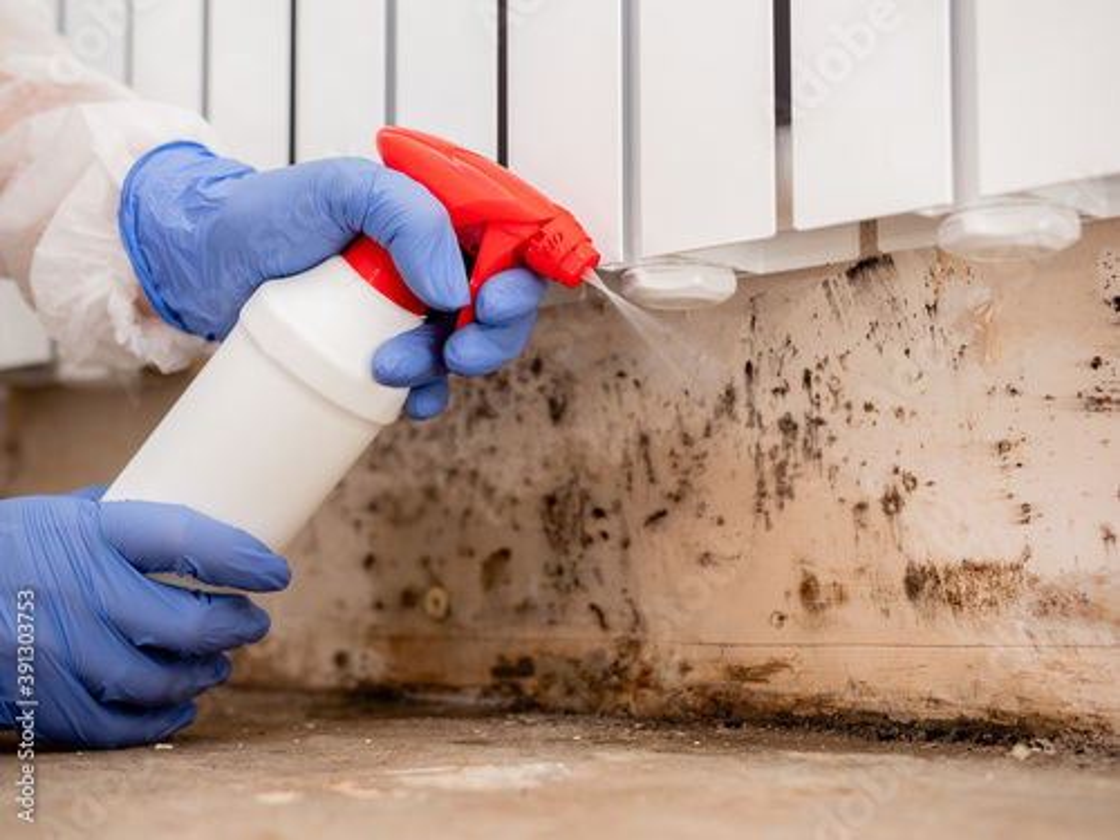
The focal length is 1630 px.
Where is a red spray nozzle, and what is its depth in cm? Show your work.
Pixel: (487, 213)
Edge pixels: (377, 146), (588, 272)
Size in pixels = sqrt((588 - 377)^2 + (272 - 146)^2) = 246 px
Physical size: about 10.0 cm
Distance from the camera = focal length * physical size / size in pixels = 1630 * 10.0 / 246 = 66.3 cm
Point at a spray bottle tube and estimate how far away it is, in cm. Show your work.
Pixel: (328, 357)
Edge pixels: (157, 576), (520, 182)
Size in pixels = sqrt((520 - 157)^2 + (576 - 182)^2) = 536 px
Physical size: about 22.1 cm
Distance from the camera = focal length * physical size / size in pixels = 1630 * 22.1 / 536 = 67.2 cm
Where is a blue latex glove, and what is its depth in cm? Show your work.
Pixel: (299, 229)
Edge pixels: (124, 193), (532, 323)
Size in pixels = sqrt((532 - 124)^2 + (323 - 193)^2) = 428 px
Physical size: about 18.6 cm
Distance from the camera = focal length * physical size / size in pixels = 1630 * 18.6 / 428 = 70.8 cm
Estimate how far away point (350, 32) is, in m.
0.790
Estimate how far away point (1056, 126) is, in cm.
59.7
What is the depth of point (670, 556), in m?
0.773
